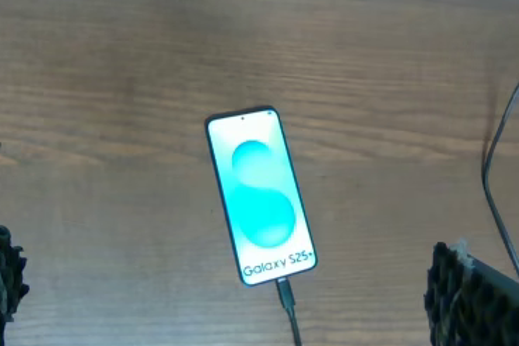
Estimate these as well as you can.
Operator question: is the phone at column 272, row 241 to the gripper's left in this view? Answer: no
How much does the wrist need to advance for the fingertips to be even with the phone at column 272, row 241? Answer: 10.0 in
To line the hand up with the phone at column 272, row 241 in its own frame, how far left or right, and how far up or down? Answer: 1.6 in right and 8.5 in down
